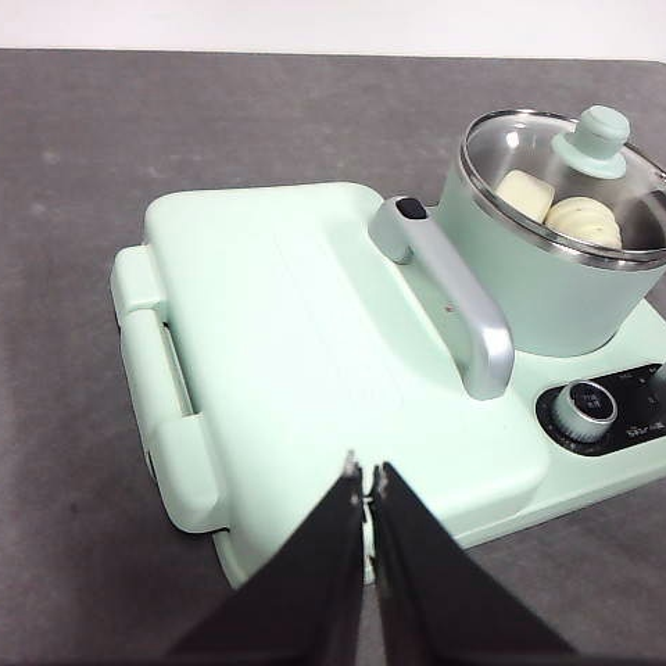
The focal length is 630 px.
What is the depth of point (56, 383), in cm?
39.1
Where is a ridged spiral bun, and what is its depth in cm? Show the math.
Pixel: (584, 224)
Edge pixels: (550, 210), (619, 229)
Size in pixels = √((619 − 550)² + (229 − 210)²) = 72 px
Real size ≈ 4.6 cm
Distance = focal length × real size ÷ size in pixels = 630 × 4.6 ÷ 72 = 40.2 cm
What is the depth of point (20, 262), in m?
0.45
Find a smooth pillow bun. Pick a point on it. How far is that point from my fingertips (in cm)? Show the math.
Where the fingertips would meet: at (374, 485), depth ≈ 12.3 cm
Smooth pillow bun: at (522, 192), depth ≈ 43.3 cm
Ahead = object depth − fingertip depth = 43.3 − 12.3 = 31.0 cm
Right of the fingertips ≈ 10.4 cm
Down from the fingertips ≈ -12.7 cm
Distance = √(ahead² + right² + down²) = √(31.0² + 10.4² + (-12.7)²) = 35.1 cm
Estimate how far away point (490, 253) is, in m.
0.38
